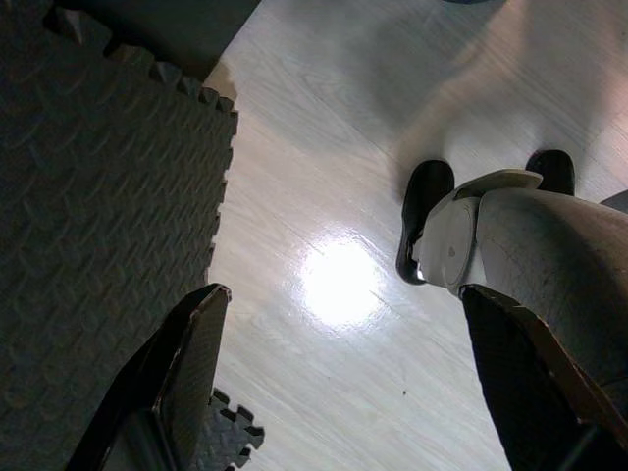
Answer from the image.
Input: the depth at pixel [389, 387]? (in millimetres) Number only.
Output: 699
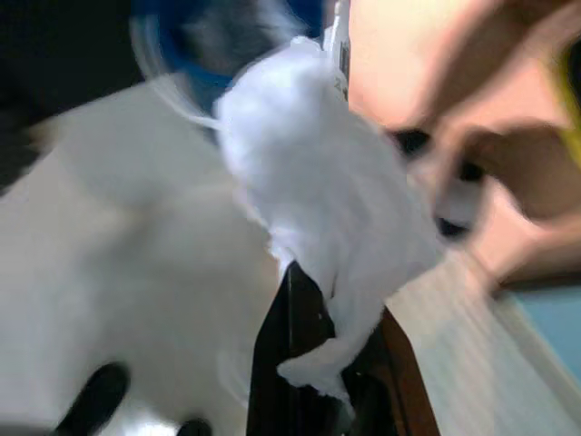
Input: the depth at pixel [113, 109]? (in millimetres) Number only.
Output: 930
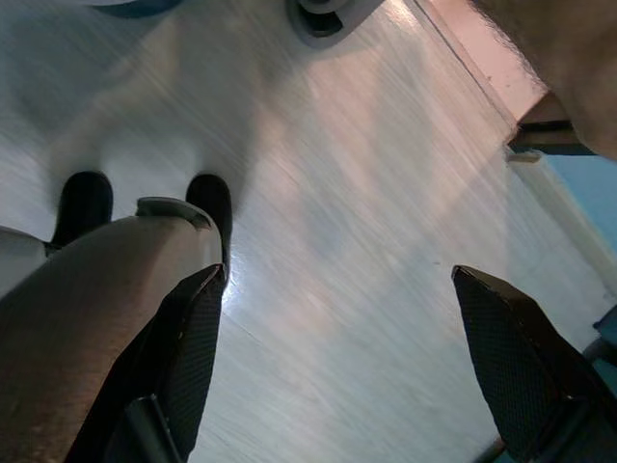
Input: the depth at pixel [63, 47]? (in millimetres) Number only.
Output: 523
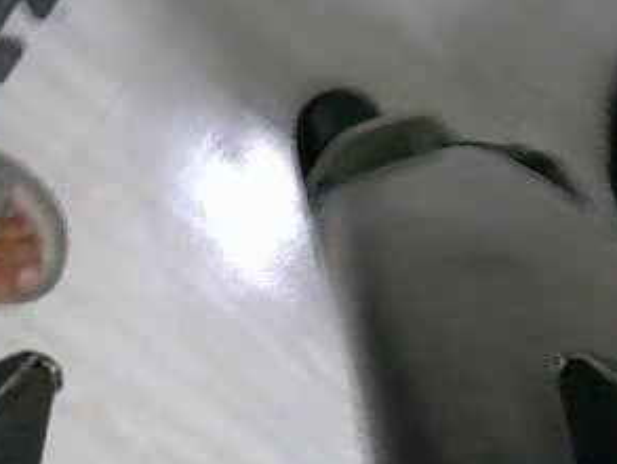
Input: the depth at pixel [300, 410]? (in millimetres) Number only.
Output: 651
